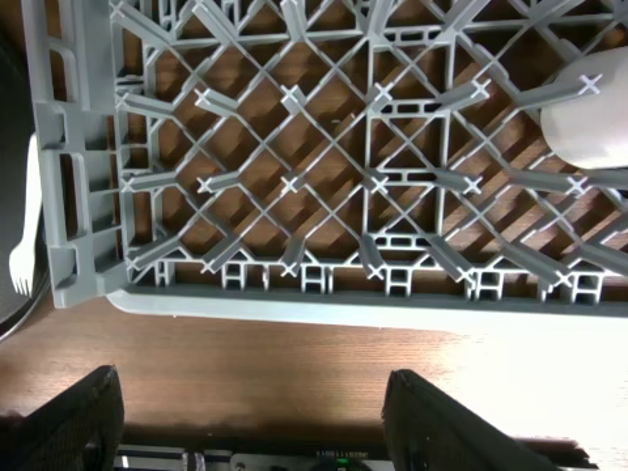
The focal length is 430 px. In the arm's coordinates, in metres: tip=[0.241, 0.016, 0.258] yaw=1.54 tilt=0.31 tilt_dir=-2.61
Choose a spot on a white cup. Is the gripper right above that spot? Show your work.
White cup: pixel (611, 128)
Spot straight below the gripper: (310, 222)
Gap right in the picture ≈ 0.164 m
Gap up in the picture ≈ 0.068 m
Picture right, in the arm's axes = (cos(yaw), sin(yaw)) = (cos(1.54), sin(1.54)) = (0.031, 1.000)
Picture up, in the arm's axes = (-sin(yaw), cos(yaw)) = (-1.000, 0.031)
Move = gap right × picture right + gap up × picture up = 0.164 × (0.031, 1.000) + 0.068 × (-1.000, 0.031) = (-0.063, 0.166) m
Target = tip + move = (0.241, 0.016) + (-0.063, 0.166) = (0.178, 0.182) m
Distance to move = √((-0.063)² + 0.166²) = 0.178 m
Lined up (within 0.02 m)? 0.178 ≥ 0.02, so no
